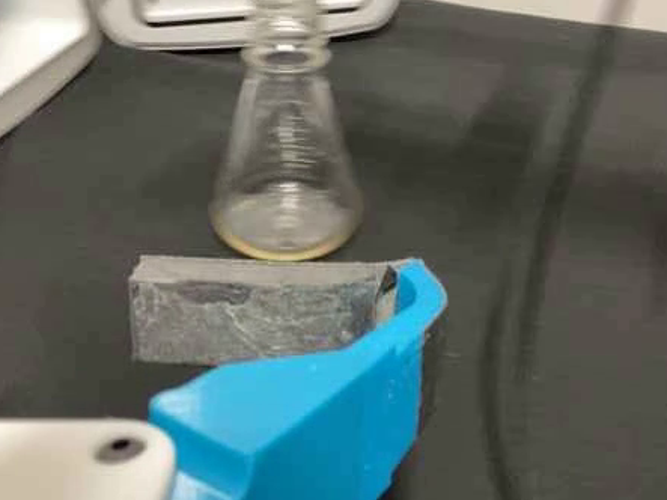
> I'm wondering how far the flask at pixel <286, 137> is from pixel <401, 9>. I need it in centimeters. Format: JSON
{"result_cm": 42.3}
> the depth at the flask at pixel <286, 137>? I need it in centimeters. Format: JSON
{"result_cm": 33.5}
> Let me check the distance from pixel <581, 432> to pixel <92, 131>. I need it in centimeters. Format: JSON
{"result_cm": 36.6}
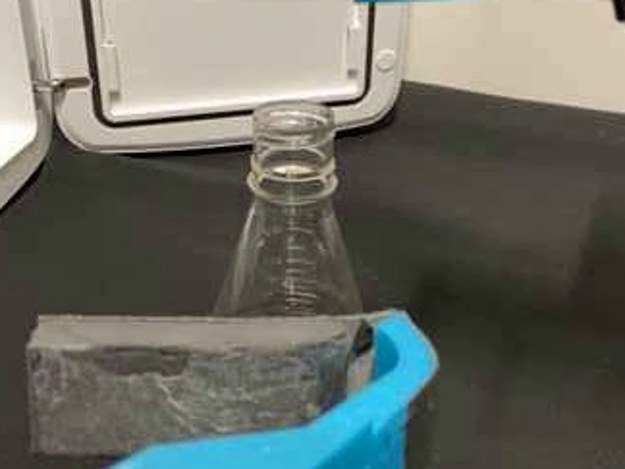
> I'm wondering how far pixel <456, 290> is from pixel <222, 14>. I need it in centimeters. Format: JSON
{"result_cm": 27.6}
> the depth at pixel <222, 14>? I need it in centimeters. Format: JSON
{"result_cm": 62.4}
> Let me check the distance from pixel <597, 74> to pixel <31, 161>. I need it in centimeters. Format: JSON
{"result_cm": 46.6}
